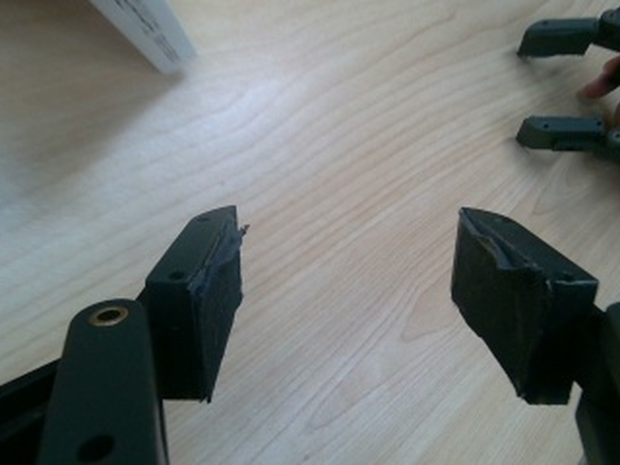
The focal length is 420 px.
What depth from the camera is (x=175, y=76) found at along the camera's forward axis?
164 millimetres

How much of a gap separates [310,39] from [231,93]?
0.175 feet

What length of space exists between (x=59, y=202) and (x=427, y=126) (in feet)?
0.582

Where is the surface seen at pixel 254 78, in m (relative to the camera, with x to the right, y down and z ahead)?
(-0.024, -0.067, 0.181)

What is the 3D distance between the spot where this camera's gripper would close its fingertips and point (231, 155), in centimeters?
7.8

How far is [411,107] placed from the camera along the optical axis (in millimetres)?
224

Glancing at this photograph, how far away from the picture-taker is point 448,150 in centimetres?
23.2

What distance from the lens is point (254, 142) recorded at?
17.6 cm

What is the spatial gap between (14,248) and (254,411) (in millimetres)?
99

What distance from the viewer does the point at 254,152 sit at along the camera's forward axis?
17.5 cm

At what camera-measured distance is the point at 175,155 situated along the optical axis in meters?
0.159

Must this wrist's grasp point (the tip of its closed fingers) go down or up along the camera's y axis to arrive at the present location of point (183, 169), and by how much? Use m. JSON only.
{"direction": "up", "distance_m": 0.026}

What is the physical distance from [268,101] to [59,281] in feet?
0.353

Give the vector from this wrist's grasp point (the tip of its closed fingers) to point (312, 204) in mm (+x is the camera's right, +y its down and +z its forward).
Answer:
(-8, -14, 73)

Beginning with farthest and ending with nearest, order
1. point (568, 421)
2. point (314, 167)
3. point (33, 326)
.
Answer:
point (568, 421) → point (314, 167) → point (33, 326)

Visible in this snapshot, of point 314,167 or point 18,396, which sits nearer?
point 18,396

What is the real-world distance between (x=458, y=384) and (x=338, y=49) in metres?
0.174

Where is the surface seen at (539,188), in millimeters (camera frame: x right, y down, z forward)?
(144, -27, 264)

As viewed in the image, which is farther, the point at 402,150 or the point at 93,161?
the point at 402,150

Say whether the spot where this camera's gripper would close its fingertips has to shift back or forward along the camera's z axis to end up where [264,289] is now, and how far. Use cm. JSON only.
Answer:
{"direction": "forward", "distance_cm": 5.5}

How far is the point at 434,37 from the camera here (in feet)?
0.795

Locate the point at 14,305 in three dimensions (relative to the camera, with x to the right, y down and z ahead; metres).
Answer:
(-0.091, 0.022, 0.128)

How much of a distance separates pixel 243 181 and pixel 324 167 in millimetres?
40

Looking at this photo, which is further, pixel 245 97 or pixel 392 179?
pixel 392 179

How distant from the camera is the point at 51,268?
134mm

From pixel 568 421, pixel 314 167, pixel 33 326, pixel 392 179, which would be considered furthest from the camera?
pixel 568 421

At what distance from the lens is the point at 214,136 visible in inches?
6.61
